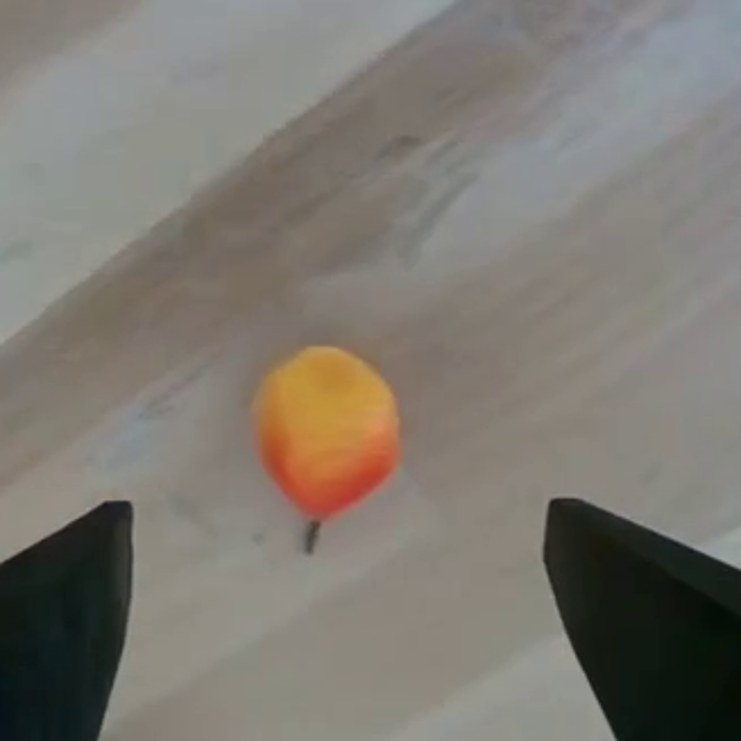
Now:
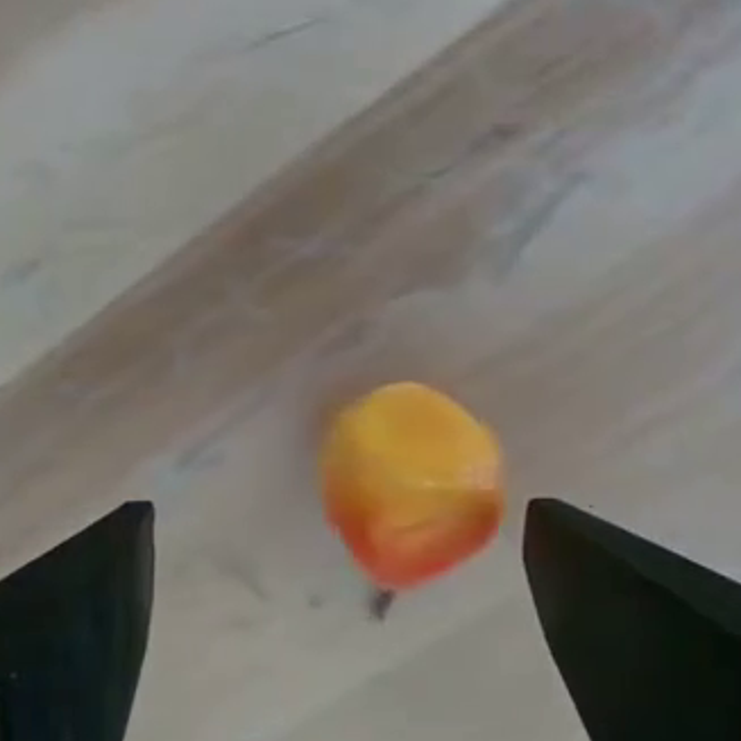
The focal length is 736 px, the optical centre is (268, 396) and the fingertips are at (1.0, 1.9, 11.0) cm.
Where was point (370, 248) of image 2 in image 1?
[299, 236]
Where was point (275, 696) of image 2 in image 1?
[226, 621]
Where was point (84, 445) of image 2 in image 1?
[63, 396]
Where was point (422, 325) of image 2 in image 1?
[341, 300]
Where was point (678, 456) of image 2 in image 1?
[564, 413]
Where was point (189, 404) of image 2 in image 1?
[149, 363]
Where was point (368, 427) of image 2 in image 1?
[294, 385]
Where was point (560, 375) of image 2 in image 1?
[458, 342]
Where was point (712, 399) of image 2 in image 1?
[590, 366]
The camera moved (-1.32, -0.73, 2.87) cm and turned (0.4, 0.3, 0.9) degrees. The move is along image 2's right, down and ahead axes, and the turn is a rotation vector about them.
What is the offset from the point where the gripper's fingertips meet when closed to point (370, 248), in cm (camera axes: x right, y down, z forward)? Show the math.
Same point in image 1: (299, 236)
Lens distortion: small
Corrected for the turn = (299, 236) rotated by (-0.4, -0.3, -0.9) degrees = (293, 241)
Parallax in x = 293 - 370 = -77 px
Pixels from centre = 293 - 268 = 25 px
Depth = (focal length × move right - pixels from centre × move ahead) / parallax = (736 × (-1.32) - 25 × 2.87) / (-77) = (-971.52 - 71.75) / (-77) = -1043.27 / (-77) = 13.5 cm
Right of the camera = (x - centre x) × depth / focal length = (370 - 268) × 13.5 / 736 = 1.9 cm
Down from the camera = (y - centre y) × depth / focal length = (248 - 396) × 13.5 / 736 = -2.7 cm
Offset = (right, down, depth) - fingertips = (1.9, -2.7, 13.5) - (1.0, 1.9, 11.0) = (0.9, -4.6, 2.5) cm
If I closed now, would that point be between the fingertips? no
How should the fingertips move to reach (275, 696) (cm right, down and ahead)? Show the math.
Same point in image 1: (226, 621)
Lens distortion: small
Corrected for the turn = (226, 621) rotated by (-0.4, -0.3, -0.9) degrees = (226, 627)
Parallax in y = 627 - 696 = -69 px
Pixels from centre = 627 - 396 = 231 px
Depth = (focal length × move down - pixels from centre × move ahead) / parallax = (736 × (-0.73) - 231 × 2.87) / (-69) = (-537.28 - 662.97) / (-69) = -1200.25 / (-69) = 17.4 cm
Right of the camera = (x - centre x) × depth / focal length = (275 - 268) × 17.4 / 736 = 0.2 cm
Down from the camera = (y - centre y) × depth / focal length = (696 - 396) × 17.4 / 736 = 7.1 cm
Offset = (right, down, depth) - fingertips = (0.2, 7.1, 17.4) - (1.0, 1.9, 11.0) = (-0.8, 5.2, 6.4) cm
If I closed now, would that point be between the fingertips? no
